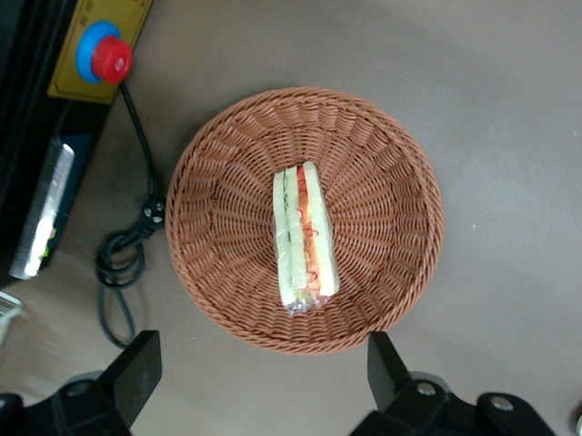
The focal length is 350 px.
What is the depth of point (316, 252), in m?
0.32
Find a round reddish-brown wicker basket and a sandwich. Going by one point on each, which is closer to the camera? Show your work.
Round reddish-brown wicker basket: at (209, 182), depth ~ 40.0 cm
Sandwich: at (304, 239), depth ~ 33.2 cm
Comparison: 33.2 < 40.0
Answer: sandwich
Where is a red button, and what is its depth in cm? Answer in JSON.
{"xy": [100, 54], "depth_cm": 31.2}
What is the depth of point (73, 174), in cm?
37.9
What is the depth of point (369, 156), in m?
0.39
